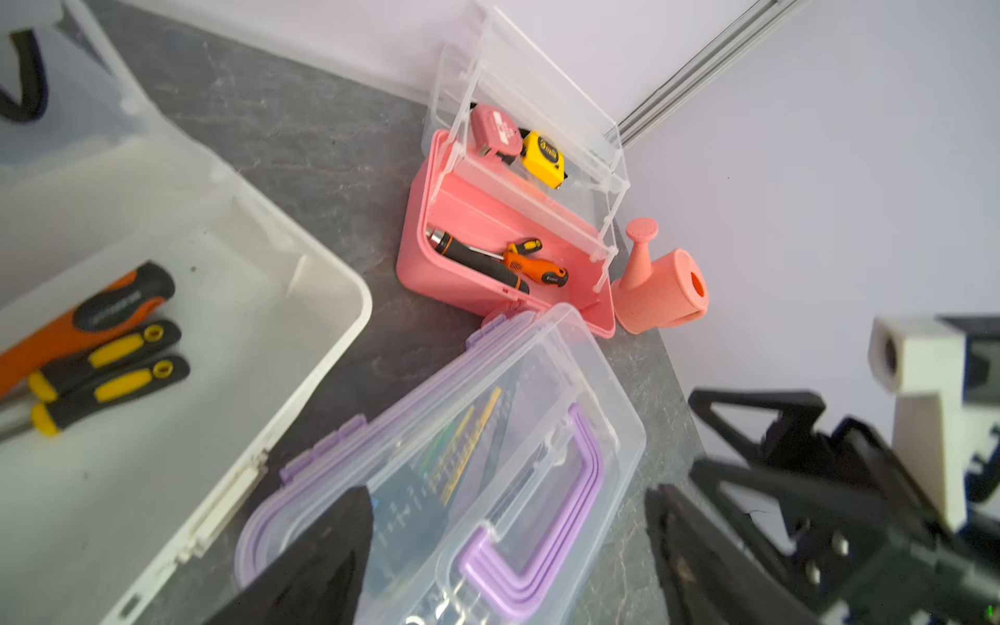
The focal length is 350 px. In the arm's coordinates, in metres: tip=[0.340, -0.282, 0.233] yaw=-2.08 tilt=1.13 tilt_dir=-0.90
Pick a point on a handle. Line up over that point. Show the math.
Handle: at (512, 591)
Spot straight below the gripper: (308, 516)
Offset right in the picture ≈ 0.079 m
Offset up in the picture ≈ -0.034 m
Picture right, in the arm's axes = (cos(yaw), sin(yaw)) = (cos(-2.08), sin(-2.08)) = (-0.487, -0.873)
Picture up, in the arm's axes = (-sin(yaw), cos(yaw)) = (0.873, -0.487)
Move = offset right × picture right + offset up × picture up = 0.079 × (-0.487, -0.873) + (-0.034) × (0.873, -0.487) = (-0.068, -0.052) m
Target = tip + move = (0.340, -0.282) + (-0.068, -0.052) = (0.272, -0.334) m
Distance to move = √((-0.068)² + (-0.052)²) = 0.086 m
Already lined up (within 0.02 m)? 0.086 ≥ 0.02, so no
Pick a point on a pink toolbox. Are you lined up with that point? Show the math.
Pink toolbox: at (463, 211)
Spot straight below the gripper: (308, 516)
Offset right in the picture ≈ 0.099 m
Offset up in the picture ≈ 0.314 m
Picture right, in the arm's axes = (cos(yaw), sin(yaw)) = (cos(-2.08), sin(-2.08)) = (-0.487, -0.873)
Picture up, in the arm's axes = (-sin(yaw), cos(yaw)) = (0.873, -0.487)
Move = offset right × picture right + offset up × picture up = 0.099 × (-0.487, -0.873) + 0.314 × (0.873, -0.487) = (0.226, -0.239) m
Target = tip + move = (0.340, -0.282) + (0.226, -0.239) = (0.566, -0.521) m
Distance to move = √(0.226² + (-0.239)²) = 0.329 m
Lined up (within 0.02 m)? 0.329 ≥ 0.02, so no
